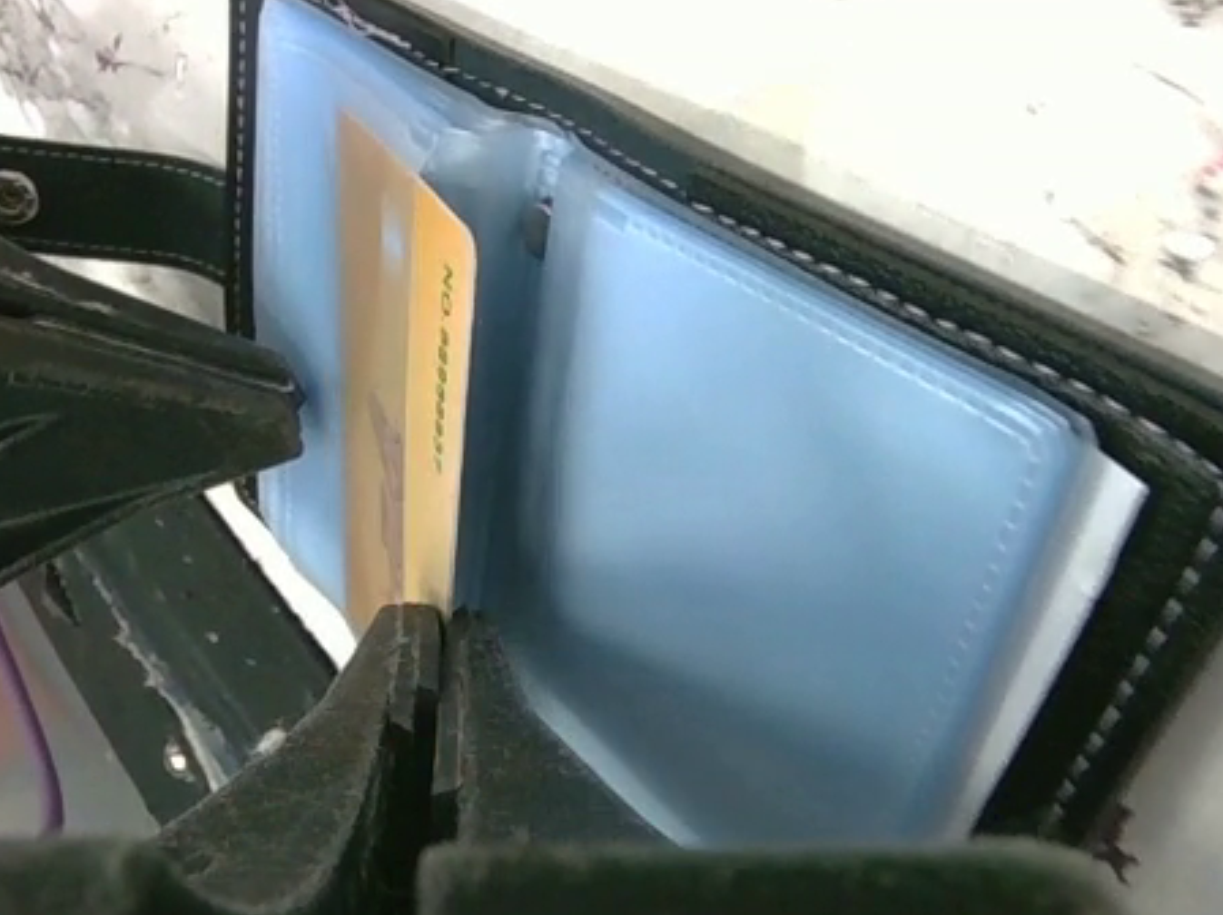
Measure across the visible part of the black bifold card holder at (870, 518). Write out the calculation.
Physical span ≈ 6.0 cm
Edge pixels: (454, 687), (712, 146)
Span in the image = √((712 - 454)² + (687 - 146)²) = 599 px
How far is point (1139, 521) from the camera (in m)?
0.088
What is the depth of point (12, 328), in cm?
16.1
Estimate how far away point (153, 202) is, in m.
0.205
